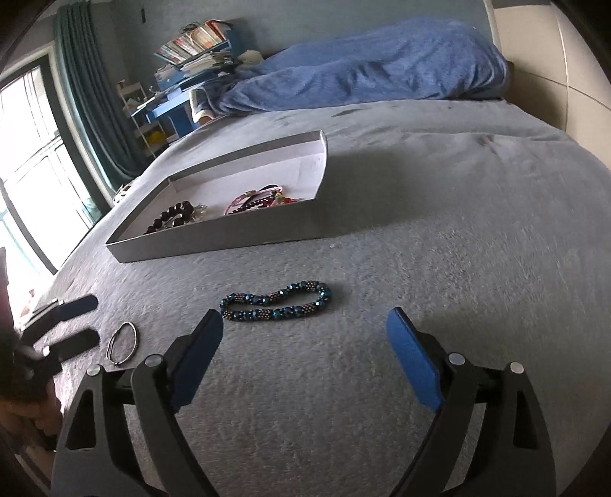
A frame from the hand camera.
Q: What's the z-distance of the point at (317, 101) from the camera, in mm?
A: 783 mm.
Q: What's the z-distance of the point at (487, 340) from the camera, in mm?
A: 93 mm.
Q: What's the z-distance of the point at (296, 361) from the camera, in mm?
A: 119 mm.
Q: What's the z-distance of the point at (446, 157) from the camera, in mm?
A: 249 mm.
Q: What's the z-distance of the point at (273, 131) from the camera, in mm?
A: 535 mm.
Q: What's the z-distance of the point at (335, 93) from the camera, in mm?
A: 745 mm.
